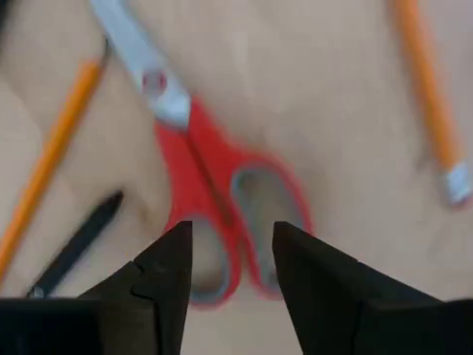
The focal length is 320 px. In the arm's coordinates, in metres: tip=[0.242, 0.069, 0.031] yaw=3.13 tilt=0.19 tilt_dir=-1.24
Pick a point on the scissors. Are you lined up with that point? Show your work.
Scissors: pixel (215, 201)
Going straight down, the gripper lands at: (230, 204)
Offset right in the image ≈ -0.007 m
Offset up in the image ≈ 0.002 m
Image right, in the arm's axes = (cos(yaw), sin(yaw)) = (cos(3.13), sin(3.13)) = (-1.000, 0.012)
Image up, in the arm's axes = (-sin(yaw), cos(yaw)) = (-0.012, -1.000)
Move = offset right × image right + offset up × image up = -0.007 × (-1.000, 0.012) + 0.002 × (-0.012, -1.000) = (0.007, -0.002) m
New position = tip + move = (0.242, 0.069) + (0.007, -0.002) = (0.249, 0.067) m
Length of the move = √(0.007² + (-0.002)²) = 0.007 m
Lined up (within 0.02 m)? 0.007 < 0.02, so yes
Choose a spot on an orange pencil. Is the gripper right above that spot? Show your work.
Orange pencil: pixel (43, 172)
Going straight down, the gripper lands at: (230, 204)
Offset right in the image ≈ -0.088 m
Offset up in the image ≈ 0.014 m
Image right, in the arm's axes = (cos(yaw), sin(yaw)) = (cos(3.13), sin(3.13)) = (-1.000, 0.012)
Image up, in the arm's axes = (-sin(yaw), cos(yaw)) = (-0.012, -1.000)
Move = offset right × image right + offset up × image up = -0.088 × (-1.000, 0.012) + 0.014 × (-0.012, -1.000) = (0.088, -0.015) m
New position = tip + move = (0.242, 0.069) + (0.088, -0.015) = (0.330, 0.054) m
Length of the move = √(0.088² + (-0.015)²) = 0.089 m
Lined up (within 0.02 m)? 0.089 ≥ 0.02, so no
